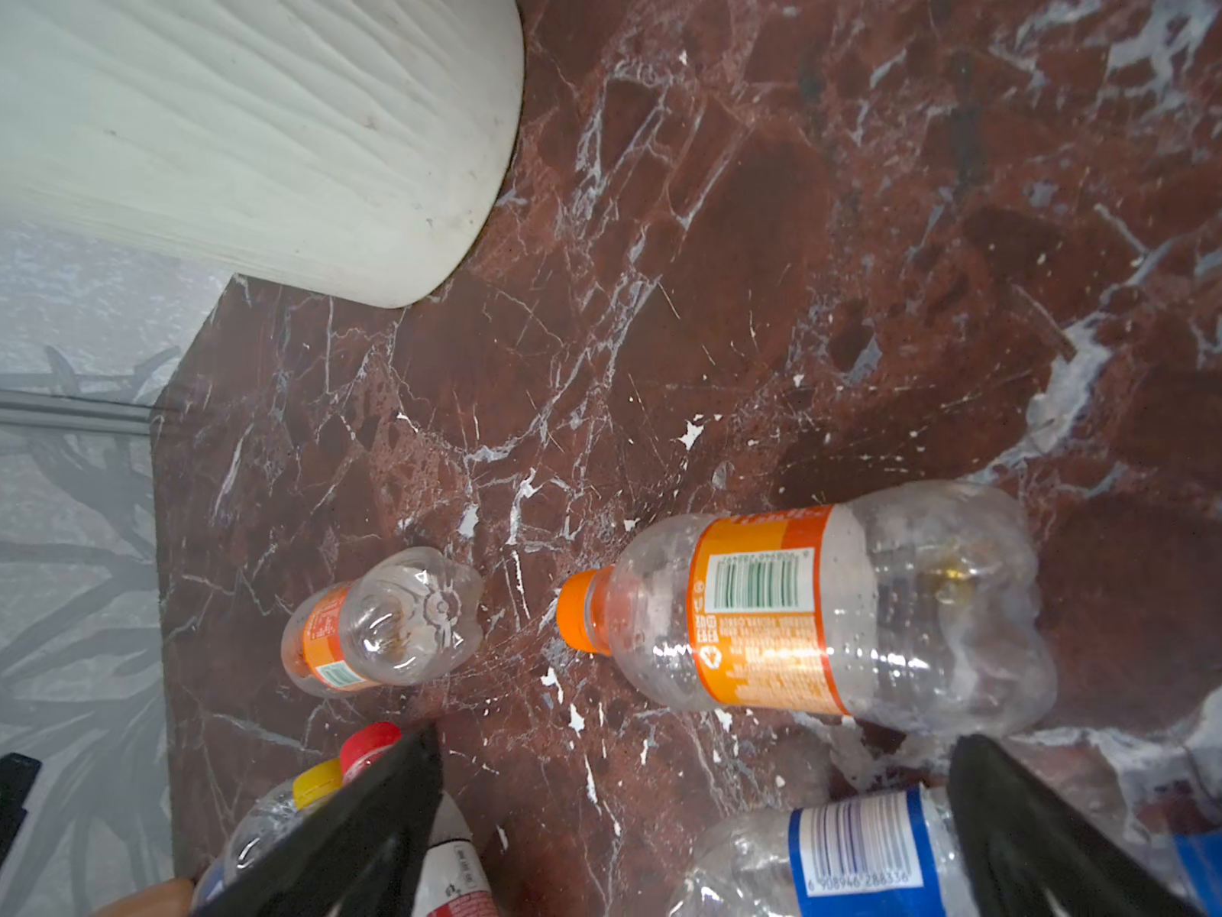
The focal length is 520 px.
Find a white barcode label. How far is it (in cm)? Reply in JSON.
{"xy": [754, 581], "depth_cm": 14.6}
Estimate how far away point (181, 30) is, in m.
0.185
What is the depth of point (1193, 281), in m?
0.143
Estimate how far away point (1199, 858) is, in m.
0.119
